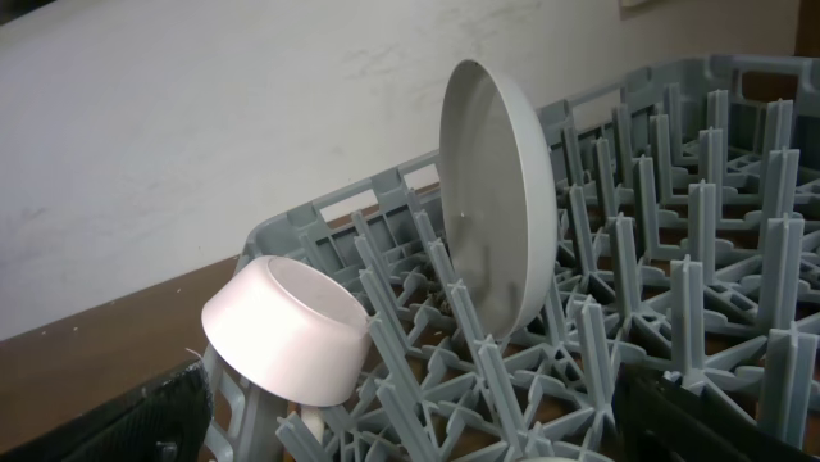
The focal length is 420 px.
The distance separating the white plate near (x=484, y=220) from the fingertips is 25.1 cm.
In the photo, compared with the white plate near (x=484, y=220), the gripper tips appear lower.
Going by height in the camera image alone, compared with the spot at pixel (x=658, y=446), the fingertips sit higher.
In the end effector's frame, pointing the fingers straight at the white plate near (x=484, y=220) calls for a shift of 6.1 cm to the right and 6.1 cm down.
